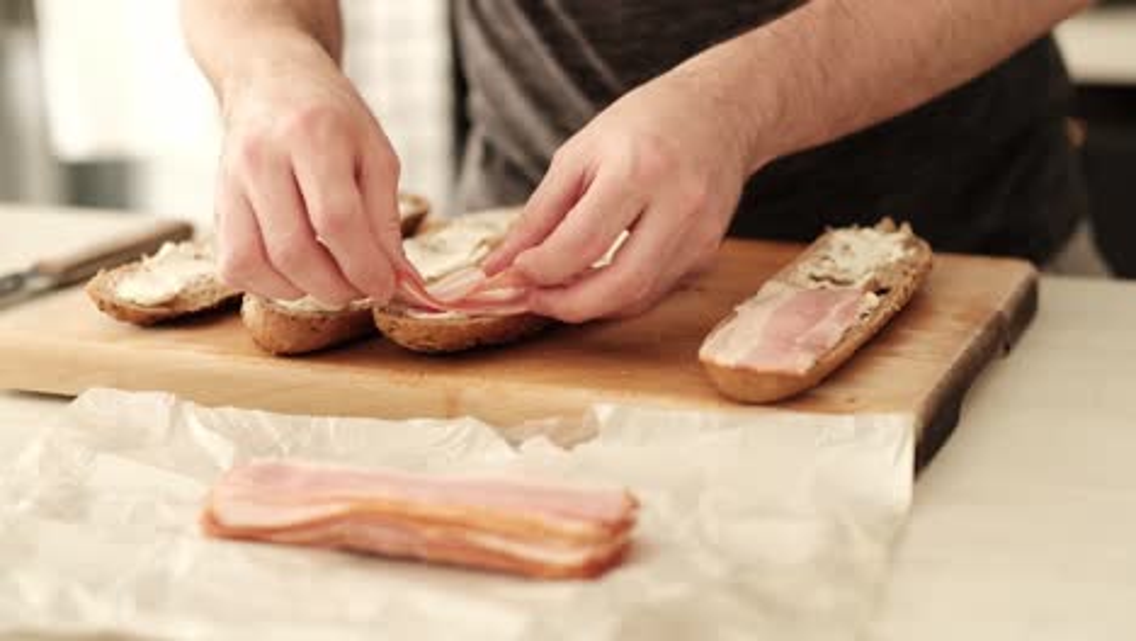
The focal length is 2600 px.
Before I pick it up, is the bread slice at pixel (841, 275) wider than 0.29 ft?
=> no
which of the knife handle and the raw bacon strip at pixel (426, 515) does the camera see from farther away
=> the knife handle
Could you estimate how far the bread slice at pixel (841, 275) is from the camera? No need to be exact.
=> roughly 5 ft
